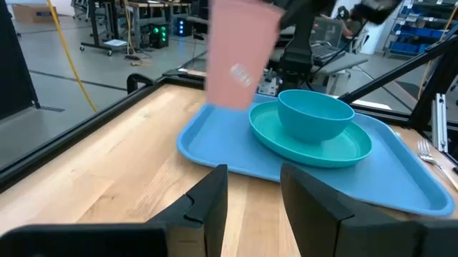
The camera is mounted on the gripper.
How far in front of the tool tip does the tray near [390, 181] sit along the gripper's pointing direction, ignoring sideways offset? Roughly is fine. around 26 centimeters
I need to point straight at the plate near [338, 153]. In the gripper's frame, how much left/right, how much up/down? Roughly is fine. right by 20 centimeters, down by 14 centimeters
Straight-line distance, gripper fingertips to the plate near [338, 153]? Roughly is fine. around 40 centimeters
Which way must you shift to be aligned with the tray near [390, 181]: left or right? right
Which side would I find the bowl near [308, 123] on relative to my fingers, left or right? right
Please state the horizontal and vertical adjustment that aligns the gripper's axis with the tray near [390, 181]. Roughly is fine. right by 27 centimeters, down by 17 centimeters
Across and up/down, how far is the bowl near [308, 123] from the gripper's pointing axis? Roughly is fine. right by 13 centimeters, down by 8 centimeters
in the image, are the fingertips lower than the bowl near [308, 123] yes
